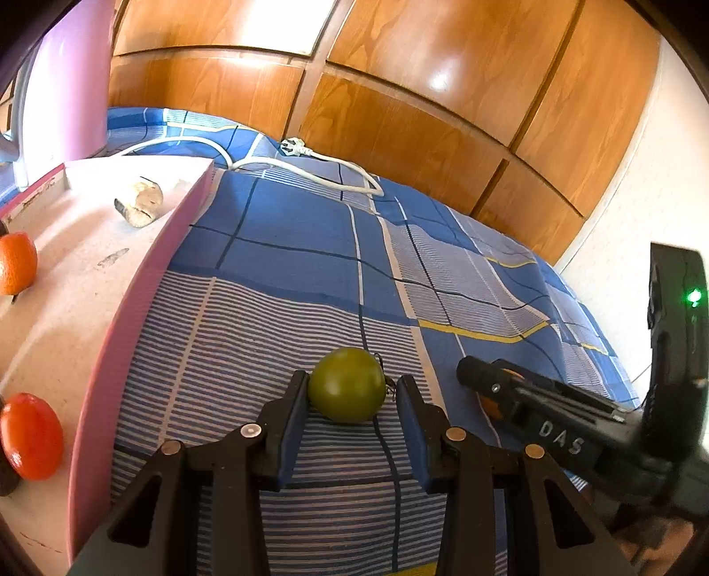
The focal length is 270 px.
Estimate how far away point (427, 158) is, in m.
0.411
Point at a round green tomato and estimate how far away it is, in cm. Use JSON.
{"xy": [347, 384], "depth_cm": 10.2}
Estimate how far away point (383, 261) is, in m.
0.231
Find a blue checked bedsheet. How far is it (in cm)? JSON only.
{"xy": [283, 283], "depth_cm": 16.6}
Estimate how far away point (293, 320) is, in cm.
14.8
